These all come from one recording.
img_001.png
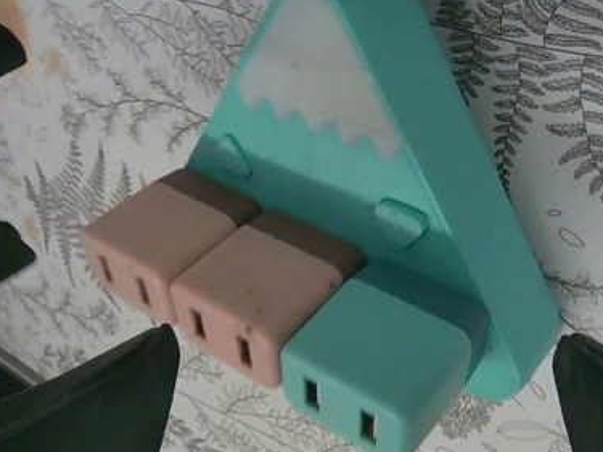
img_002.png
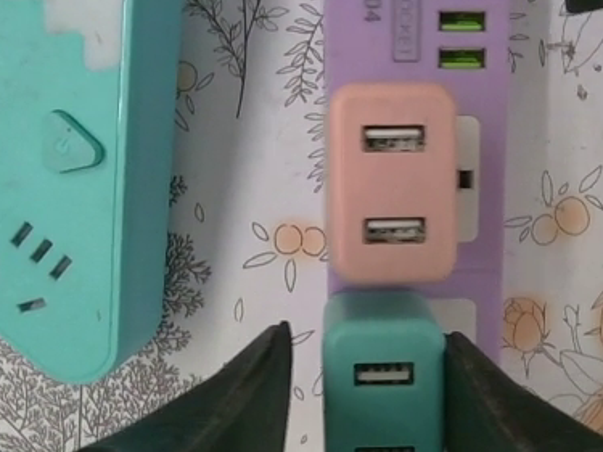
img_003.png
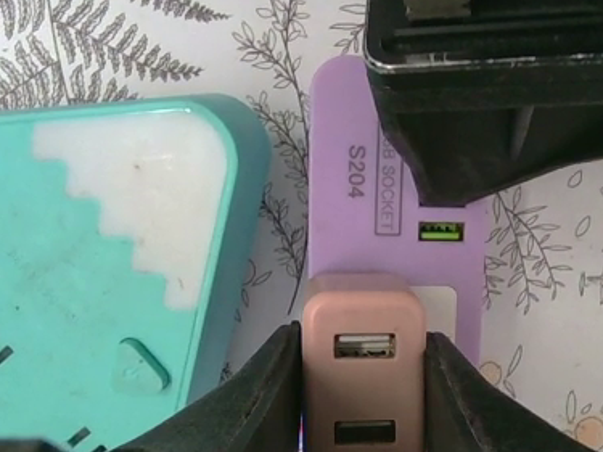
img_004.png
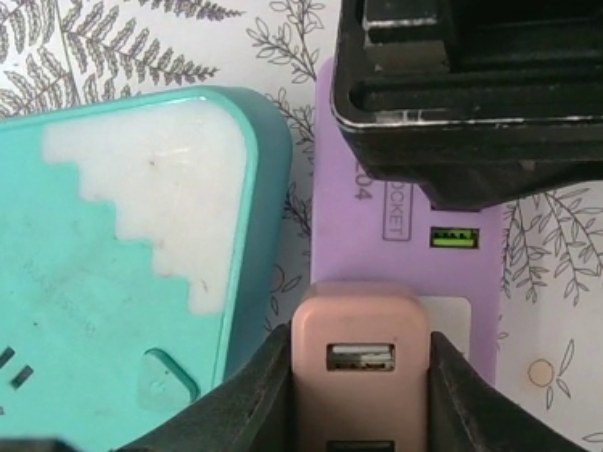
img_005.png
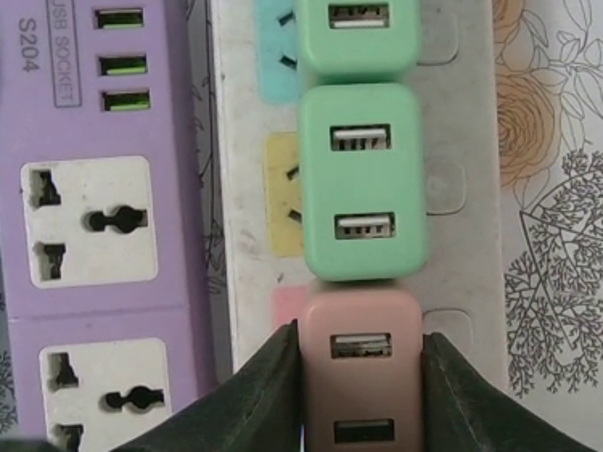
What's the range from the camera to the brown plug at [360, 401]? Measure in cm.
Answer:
12.7 centimetres
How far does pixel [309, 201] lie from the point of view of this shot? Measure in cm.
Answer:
12.9 centimetres
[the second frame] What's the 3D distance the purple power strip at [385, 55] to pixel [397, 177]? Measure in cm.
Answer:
5.4 centimetres
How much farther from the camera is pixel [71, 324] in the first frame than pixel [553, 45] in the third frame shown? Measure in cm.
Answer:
33.4 centimetres
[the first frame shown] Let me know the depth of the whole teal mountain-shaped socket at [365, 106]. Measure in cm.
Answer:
16.5 centimetres
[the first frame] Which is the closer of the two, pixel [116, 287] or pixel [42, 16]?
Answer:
Pixel [116, 287]
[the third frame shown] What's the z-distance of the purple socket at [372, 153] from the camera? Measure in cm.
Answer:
16.9 centimetres
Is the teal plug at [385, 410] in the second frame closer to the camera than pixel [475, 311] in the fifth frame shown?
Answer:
Yes
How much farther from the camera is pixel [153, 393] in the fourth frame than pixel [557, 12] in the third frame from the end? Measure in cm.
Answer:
6.7 centimetres
